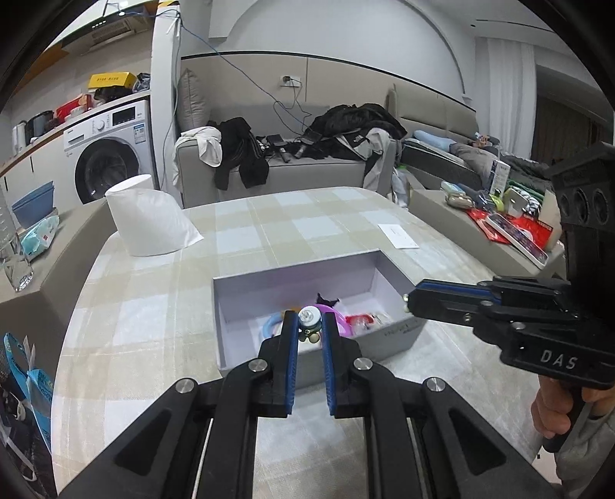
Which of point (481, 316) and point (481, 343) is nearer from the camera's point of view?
point (481, 316)

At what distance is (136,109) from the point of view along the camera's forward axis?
0.820 metres

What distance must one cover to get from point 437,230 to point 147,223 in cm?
56.3

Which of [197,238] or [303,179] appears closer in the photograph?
[197,238]

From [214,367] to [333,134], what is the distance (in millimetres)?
1518

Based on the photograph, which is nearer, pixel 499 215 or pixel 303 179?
pixel 499 215

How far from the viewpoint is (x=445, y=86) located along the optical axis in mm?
1932

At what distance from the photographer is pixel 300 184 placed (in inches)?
49.43

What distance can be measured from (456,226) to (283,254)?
1.152 ft

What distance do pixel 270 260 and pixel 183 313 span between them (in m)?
0.145

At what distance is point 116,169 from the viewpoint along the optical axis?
95.7 cm

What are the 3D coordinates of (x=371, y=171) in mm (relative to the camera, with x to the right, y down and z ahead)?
(414, -577, 1394)

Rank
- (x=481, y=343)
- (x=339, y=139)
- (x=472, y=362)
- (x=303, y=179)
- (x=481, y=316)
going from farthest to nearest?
1. (x=339, y=139)
2. (x=303, y=179)
3. (x=481, y=343)
4. (x=472, y=362)
5. (x=481, y=316)

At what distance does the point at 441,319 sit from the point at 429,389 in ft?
0.211

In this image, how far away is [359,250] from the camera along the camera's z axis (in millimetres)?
369

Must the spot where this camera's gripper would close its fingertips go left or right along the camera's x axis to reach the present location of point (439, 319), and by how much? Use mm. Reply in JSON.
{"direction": "right", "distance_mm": 75}

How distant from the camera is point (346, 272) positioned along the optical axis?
0.254 meters

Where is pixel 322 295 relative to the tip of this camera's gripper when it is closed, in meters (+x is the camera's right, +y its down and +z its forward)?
(0.017, 0.002, 0.127)

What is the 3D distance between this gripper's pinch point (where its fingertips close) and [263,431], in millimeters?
109

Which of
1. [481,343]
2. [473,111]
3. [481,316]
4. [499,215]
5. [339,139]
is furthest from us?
[473,111]

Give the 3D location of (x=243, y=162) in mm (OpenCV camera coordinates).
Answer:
(-336, -528, 1146)

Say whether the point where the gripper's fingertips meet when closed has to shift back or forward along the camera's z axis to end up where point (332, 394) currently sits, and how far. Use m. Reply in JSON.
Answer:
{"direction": "back", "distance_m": 0.060}

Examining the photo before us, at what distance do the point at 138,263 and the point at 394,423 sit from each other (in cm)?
40.6

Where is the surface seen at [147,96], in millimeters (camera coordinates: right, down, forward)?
(-881, -916, 841)

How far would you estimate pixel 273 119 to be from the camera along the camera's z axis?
1570mm

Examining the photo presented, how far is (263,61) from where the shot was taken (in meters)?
1.313

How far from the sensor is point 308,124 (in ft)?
5.210
